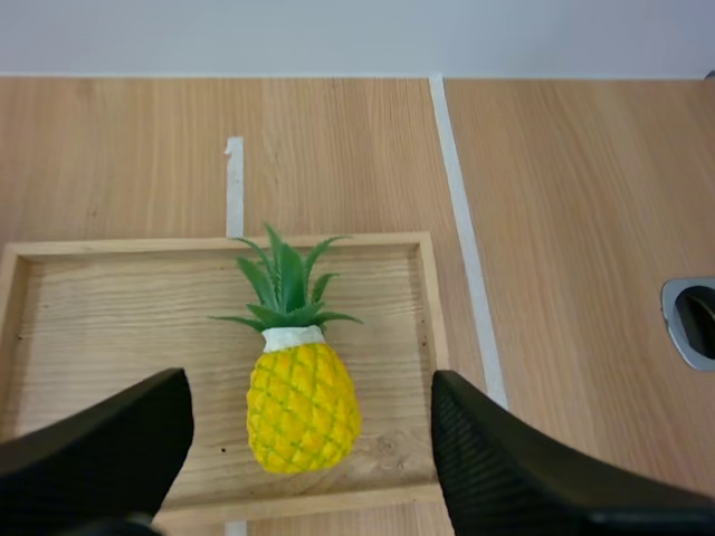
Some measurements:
what is distance of pixel [561, 409] to the camera
Roughly is fine. 11 inches
At what distance from the camera does pixel [126, 139] appear? Roughly is fine. 12 inches
Estimate the distance from the camera to pixel [181, 347]. Roughly is fine. 10 inches
